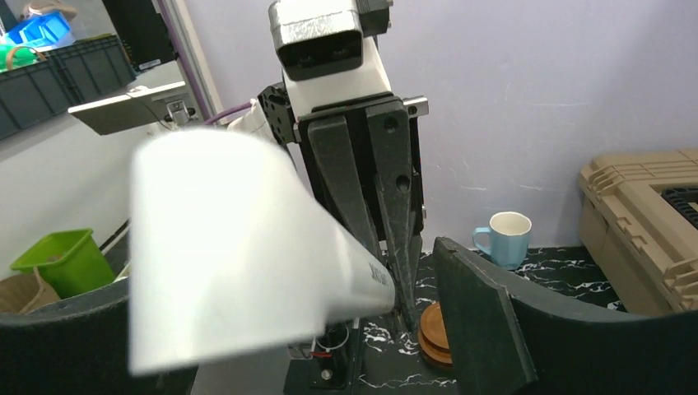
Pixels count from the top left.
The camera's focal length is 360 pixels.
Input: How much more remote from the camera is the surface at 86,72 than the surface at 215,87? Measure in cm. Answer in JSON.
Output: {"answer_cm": 166.9}
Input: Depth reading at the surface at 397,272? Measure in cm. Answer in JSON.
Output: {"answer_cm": 18.8}
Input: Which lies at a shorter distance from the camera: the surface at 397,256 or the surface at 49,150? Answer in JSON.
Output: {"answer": "surface at 397,256"}
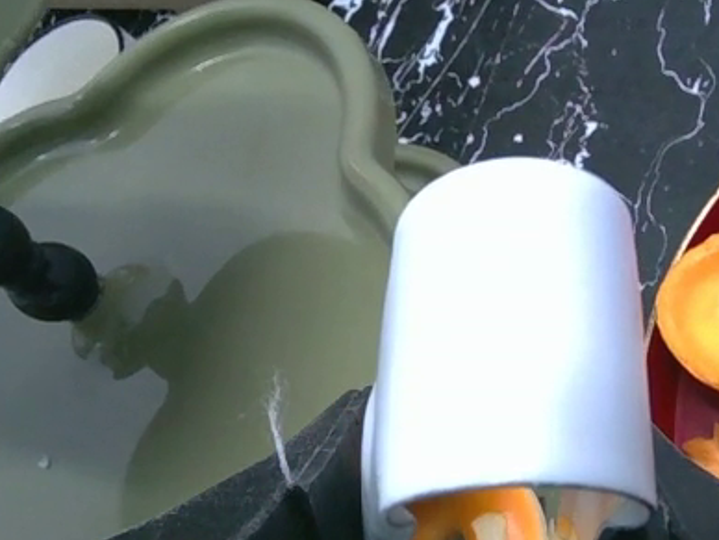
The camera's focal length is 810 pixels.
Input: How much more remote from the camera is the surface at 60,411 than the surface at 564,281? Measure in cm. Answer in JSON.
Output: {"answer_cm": 16.6}
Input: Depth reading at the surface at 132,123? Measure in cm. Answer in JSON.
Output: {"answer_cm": 32.4}
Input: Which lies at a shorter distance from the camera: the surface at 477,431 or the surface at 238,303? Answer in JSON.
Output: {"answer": "surface at 477,431"}
